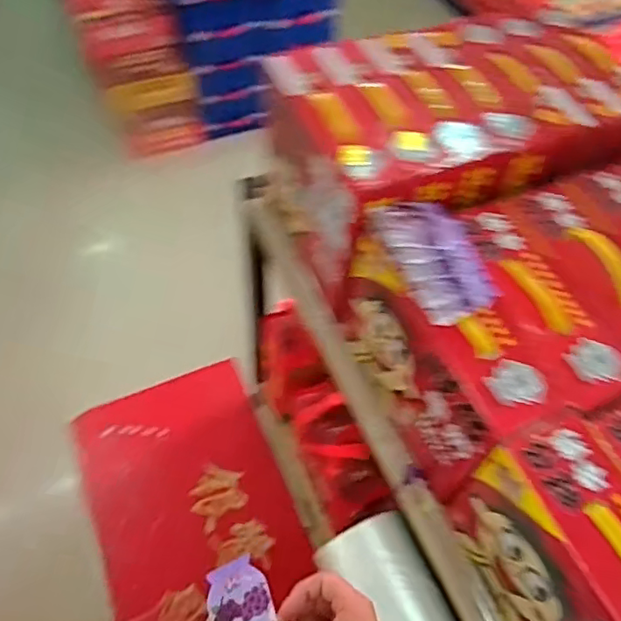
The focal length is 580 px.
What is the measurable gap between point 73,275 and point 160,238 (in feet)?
1.234

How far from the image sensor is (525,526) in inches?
21.43

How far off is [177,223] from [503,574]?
6.100 feet

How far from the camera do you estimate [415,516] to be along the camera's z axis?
28.18 inches

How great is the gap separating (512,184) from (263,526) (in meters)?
1.125

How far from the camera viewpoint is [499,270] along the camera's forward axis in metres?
0.649

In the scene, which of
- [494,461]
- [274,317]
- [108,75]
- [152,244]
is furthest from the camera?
[152,244]

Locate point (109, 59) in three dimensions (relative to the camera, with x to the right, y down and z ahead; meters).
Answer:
(-0.682, -0.857, 1.978)

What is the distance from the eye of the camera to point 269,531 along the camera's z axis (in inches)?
60.33

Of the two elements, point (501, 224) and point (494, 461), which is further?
point (501, 224)

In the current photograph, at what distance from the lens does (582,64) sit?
78.7cm

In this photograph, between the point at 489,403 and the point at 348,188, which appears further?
the point at 348,188

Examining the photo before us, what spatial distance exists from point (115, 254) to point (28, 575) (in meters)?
1.229

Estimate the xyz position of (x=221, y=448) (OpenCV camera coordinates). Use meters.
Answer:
(-0.236, 0.367, 1.577)

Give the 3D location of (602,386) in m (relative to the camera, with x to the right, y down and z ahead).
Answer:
(0.297, 0.077, 0.583)

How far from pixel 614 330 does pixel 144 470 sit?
1.276 m

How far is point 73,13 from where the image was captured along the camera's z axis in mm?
1925

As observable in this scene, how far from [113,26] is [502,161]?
168.4 cm

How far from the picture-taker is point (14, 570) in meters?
1.346

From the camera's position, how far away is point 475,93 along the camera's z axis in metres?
0.737

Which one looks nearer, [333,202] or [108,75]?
[333,202]

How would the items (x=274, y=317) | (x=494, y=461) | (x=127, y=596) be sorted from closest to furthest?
(x=494, y=461)
(x=274, y=317)
(x=127, y=596)

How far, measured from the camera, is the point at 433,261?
62.4 cm
